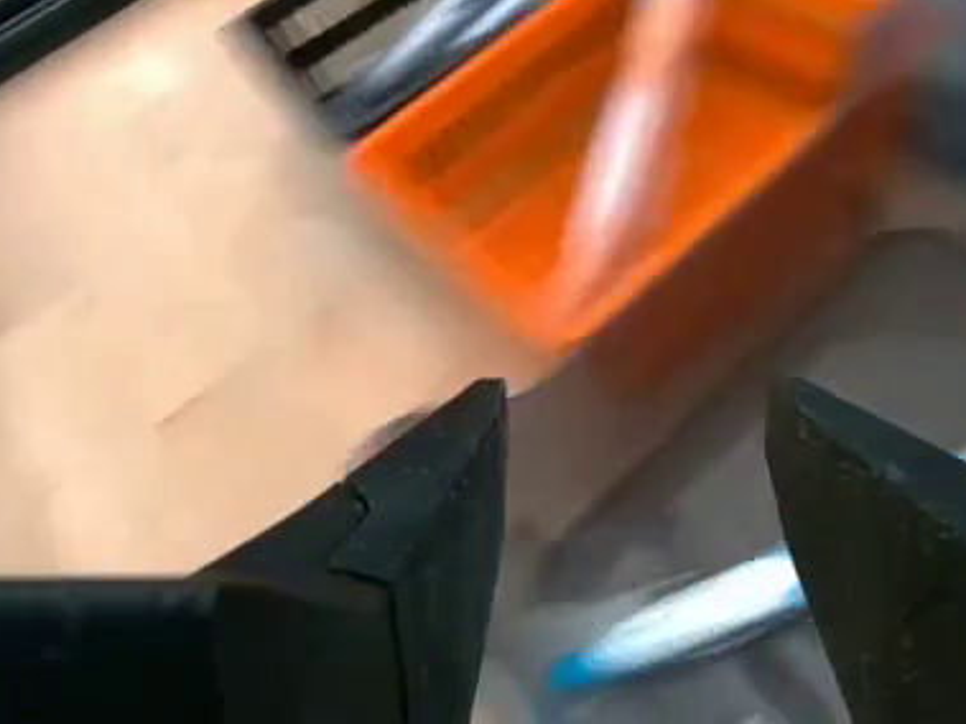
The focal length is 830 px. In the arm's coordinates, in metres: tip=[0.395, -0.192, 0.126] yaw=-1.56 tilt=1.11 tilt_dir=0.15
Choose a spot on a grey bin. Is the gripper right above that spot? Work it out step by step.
Grey bin: at (628, 536)
Where the gripper would land: (739, 676)
Error right in the picture ≈ -0.025 m
Error up in the picture ≈ 0.037 m
Picture right, in the arm's axes = (cos(yaw), sin(yaw)) = (cos(-1.56), sin(-1.56)) = (0.011, -1.000)
Picture up, in the arm's axes = (-sin(yaw), cos(yaw)) = (1.000, 0.011)
Move = error right · picture right + error up · picture up = -0.025 · (0.011, -1.000) + 0.037 · (1.000, 0.011) = (0.037, 0.025) m
New position = tip + move = (0.395, -0.192) + (0.037, 0.025) = (0.432, -0.167) m
Length of the move = √(0.037² + 0.025²) = 0.045 m
Lined up (within 0.02 m)? 0.045 ≥ 0.02, so no
